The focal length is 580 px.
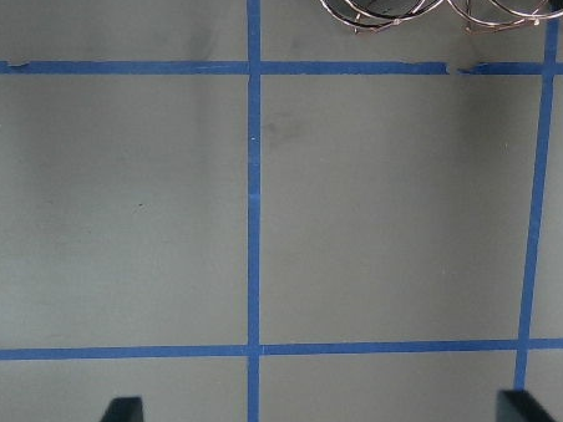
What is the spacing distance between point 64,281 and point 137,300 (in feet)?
0.20

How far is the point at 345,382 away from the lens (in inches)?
20.35

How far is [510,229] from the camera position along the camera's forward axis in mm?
491

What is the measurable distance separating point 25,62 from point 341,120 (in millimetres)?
251

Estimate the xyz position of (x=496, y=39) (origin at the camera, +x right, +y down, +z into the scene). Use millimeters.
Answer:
(171, -137, 454)

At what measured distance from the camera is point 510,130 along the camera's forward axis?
1.547 feet

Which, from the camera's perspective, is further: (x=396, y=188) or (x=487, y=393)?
(x=487, y=393)

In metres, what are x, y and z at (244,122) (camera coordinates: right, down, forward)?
(-0.029, -0.071, 0.459)

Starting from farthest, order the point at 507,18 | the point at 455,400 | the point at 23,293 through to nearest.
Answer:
the point at 455,400 > the point at 23,293 > the point at 507,18

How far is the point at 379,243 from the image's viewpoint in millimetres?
488

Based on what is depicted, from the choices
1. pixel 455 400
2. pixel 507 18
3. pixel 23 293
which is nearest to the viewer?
pixel 507 18

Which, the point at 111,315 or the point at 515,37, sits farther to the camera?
the point at 111,315

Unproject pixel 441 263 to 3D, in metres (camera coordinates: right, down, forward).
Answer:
(0.137, 0.045, 0.495)

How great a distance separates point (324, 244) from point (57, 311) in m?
0.23

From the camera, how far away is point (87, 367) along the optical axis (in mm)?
501

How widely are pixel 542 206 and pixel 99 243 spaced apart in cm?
37.3

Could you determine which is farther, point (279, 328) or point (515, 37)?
point (279, 328)

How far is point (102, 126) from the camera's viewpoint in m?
0.45

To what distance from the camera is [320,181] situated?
47.3 cm

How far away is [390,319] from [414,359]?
4.4 centimetres

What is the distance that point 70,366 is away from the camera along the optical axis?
500mm

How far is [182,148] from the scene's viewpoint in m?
0.46

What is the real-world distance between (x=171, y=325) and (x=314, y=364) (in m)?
0.13
